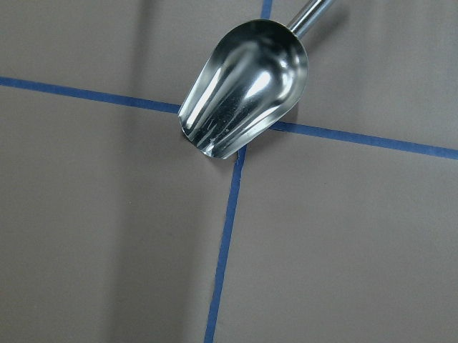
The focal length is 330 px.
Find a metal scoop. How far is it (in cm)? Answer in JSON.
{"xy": [252, 78], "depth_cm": 33.8}
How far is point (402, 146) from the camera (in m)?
0.355
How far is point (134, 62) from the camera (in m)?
0.368
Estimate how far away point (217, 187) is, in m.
0.365
